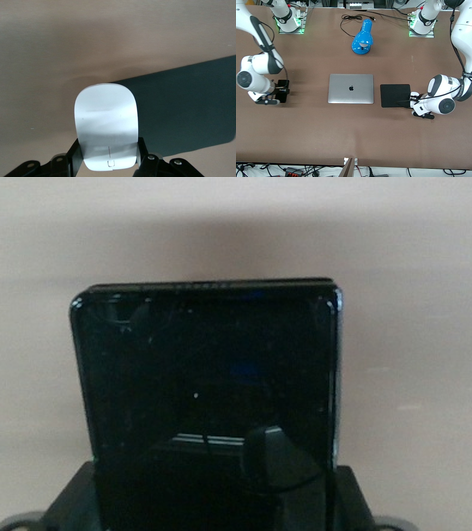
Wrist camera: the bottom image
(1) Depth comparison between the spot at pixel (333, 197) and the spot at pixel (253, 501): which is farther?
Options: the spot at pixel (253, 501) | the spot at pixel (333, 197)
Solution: the spot at pixel (333, 197)
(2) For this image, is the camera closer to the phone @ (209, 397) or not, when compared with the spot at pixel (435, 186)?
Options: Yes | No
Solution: Yes
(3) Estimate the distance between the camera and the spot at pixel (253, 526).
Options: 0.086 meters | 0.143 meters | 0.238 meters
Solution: 0.143 meters
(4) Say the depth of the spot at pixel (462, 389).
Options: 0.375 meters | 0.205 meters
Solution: 0.205 meters
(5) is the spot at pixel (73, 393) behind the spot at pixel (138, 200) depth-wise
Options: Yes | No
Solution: Yes
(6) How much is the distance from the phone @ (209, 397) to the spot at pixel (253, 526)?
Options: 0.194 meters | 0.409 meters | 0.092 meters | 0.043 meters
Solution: 0.043 meters
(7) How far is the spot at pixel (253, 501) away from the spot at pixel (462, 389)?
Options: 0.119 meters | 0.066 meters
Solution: 0.119 meters
